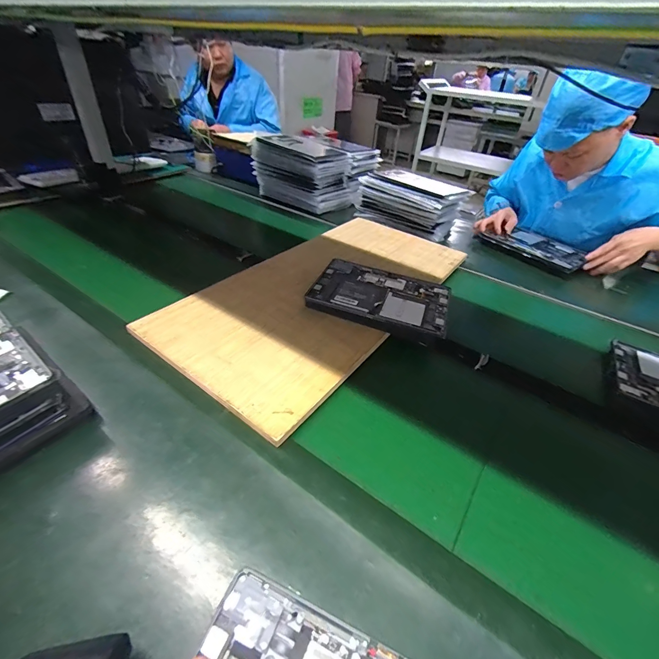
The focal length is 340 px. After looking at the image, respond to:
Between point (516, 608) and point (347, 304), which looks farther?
point (347, 304)

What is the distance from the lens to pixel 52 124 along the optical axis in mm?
954

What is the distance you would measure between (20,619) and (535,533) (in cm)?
51.9

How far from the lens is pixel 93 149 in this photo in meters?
0.93

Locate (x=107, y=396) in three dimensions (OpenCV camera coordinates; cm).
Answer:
(-31.2, 9.4, 47.5)

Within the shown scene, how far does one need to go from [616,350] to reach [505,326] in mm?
225

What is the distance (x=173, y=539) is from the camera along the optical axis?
1.135 feet

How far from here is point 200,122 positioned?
138.7 cm

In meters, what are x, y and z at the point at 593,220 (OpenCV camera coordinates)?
(0.751, -0.310, 0.961)

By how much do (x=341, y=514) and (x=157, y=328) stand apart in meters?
0.42

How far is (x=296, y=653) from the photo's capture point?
0.888ft

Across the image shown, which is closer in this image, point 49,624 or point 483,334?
point 49,624

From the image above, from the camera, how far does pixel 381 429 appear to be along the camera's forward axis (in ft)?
1.51

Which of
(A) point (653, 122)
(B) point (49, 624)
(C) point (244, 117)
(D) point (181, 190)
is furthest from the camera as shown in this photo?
(A) point (653, 122)

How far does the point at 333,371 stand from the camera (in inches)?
20.19

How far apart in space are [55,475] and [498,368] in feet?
2.18

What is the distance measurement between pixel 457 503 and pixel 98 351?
0.57 m

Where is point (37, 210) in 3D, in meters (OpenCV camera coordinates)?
(-0.899, -0.367, 1.040)

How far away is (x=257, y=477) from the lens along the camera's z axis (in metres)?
0.39

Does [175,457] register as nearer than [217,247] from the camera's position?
Yes

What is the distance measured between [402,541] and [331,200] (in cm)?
95.3

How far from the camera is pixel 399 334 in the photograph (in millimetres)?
577

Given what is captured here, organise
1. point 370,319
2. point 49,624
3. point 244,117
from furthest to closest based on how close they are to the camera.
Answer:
point 244,117 > point 370,319 > point 49,624
